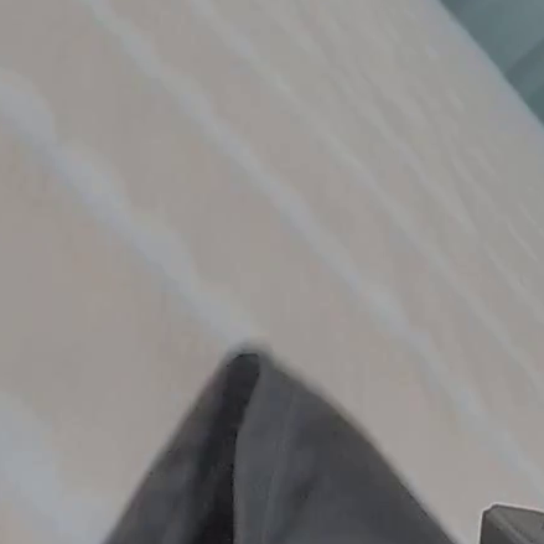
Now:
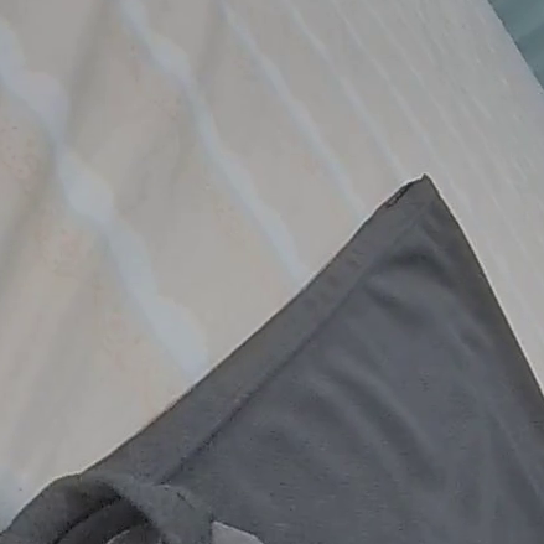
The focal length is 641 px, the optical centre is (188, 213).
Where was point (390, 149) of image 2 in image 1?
[209, 276]
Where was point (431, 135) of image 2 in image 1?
[315, 195]
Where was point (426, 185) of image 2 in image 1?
[283, 360]
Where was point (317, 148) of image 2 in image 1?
out of view
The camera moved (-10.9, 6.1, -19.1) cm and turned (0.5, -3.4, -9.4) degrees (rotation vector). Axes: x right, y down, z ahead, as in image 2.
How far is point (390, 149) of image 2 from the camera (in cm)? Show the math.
Same point in image 1: (209, 276)
Lens distortion: too large to triangulate
Estimated depth ≈ 38.0 cm
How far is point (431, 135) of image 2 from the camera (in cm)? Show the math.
Same point in image 1: (315, 195)
Lens distortion: too large to triangulate
Estimated depth ≈ 44.9 cm
